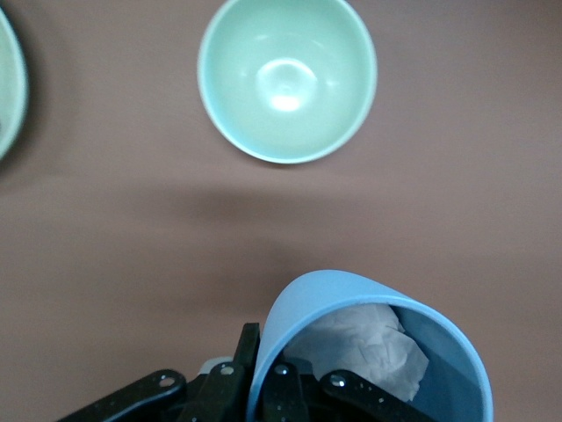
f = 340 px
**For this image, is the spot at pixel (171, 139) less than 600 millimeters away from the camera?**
yes

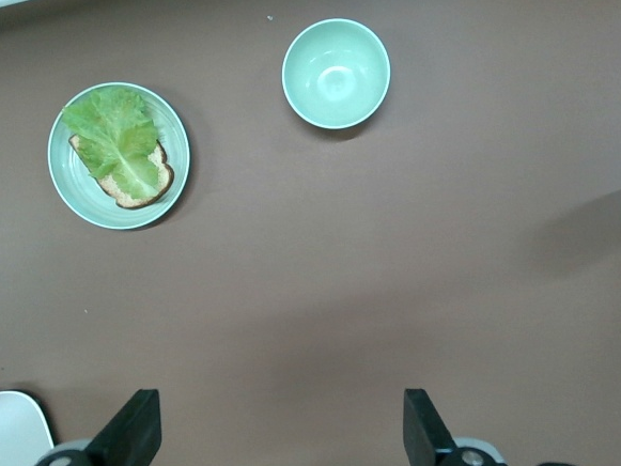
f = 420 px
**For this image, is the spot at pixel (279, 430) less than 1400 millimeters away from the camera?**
yes

